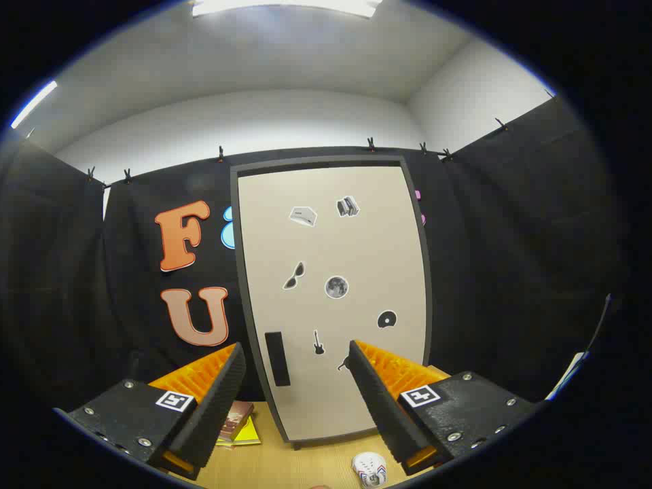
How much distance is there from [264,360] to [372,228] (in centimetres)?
35.4

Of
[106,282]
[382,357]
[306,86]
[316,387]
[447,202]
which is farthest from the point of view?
[306,86]

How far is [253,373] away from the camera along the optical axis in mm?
704

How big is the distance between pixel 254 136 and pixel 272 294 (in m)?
1.501

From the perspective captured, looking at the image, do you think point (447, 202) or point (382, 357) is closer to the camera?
point (382, 357)

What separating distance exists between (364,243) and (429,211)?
1.051 m

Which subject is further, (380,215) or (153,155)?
(153,155)

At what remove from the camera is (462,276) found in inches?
43.68

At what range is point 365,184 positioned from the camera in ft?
1.449

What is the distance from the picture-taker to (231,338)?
0.720 meters

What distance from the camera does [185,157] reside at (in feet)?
4.058

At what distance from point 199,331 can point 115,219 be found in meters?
0.748

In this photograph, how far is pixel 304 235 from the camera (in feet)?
1.314

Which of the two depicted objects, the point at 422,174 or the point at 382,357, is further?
the point at 422,174

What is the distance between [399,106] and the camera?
1819mm

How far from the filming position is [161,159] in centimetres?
118.8

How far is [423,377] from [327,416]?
0.446 m

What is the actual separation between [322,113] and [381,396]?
2035 millimetres

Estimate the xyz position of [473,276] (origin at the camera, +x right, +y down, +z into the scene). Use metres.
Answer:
(0.833, 0.187, 1.041)

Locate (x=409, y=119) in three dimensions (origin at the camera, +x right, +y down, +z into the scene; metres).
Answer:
(0.885, -1.431, 1.798)

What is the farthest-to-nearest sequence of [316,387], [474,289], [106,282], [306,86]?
[306,86]
[474,289]
[106,282]
[316,387]

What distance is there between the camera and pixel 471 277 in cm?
105.0

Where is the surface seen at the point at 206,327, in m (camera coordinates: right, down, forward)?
(-0.453, 0.366, 0.711)
